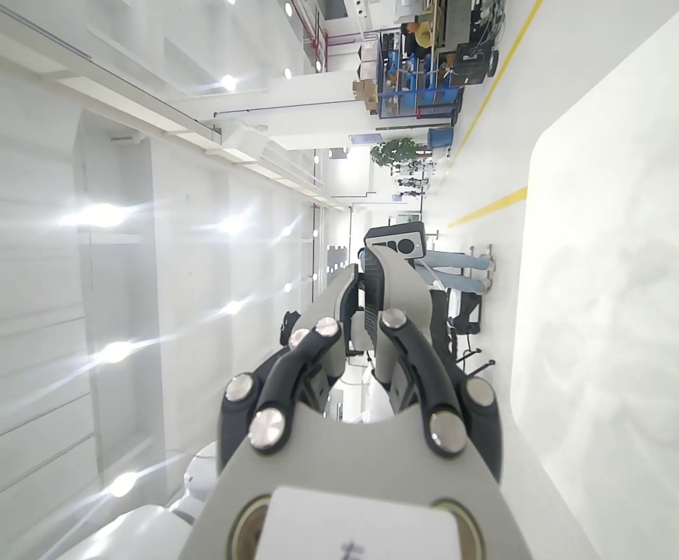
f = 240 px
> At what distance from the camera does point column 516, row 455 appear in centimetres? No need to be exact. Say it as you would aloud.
One hundred seventy-two centimetres.
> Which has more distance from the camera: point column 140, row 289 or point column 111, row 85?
Point column 140, row 289.
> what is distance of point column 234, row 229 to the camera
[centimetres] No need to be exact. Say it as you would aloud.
Five hundred ten centimetres.
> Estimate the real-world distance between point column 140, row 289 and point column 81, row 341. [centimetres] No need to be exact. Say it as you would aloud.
Ninety centimetres.
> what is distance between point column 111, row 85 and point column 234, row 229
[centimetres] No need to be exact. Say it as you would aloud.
Two hundred sixty-four centimetres.
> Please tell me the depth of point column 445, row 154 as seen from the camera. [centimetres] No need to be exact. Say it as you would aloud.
Five hundred thirty-one centimetres.
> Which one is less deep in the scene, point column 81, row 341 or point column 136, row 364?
Point column 81, row 341.
